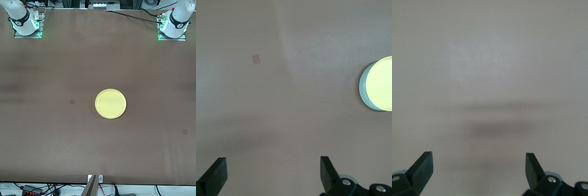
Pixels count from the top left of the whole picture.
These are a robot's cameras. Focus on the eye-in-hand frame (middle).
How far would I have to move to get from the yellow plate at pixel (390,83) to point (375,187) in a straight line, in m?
about 0.563 metres
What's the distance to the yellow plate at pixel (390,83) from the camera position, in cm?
about 57.1 centimetres
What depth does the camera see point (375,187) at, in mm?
about 99 millimetres
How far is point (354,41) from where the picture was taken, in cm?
about 56.2 centimetres
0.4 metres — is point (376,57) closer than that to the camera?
no
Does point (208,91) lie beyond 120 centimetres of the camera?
no
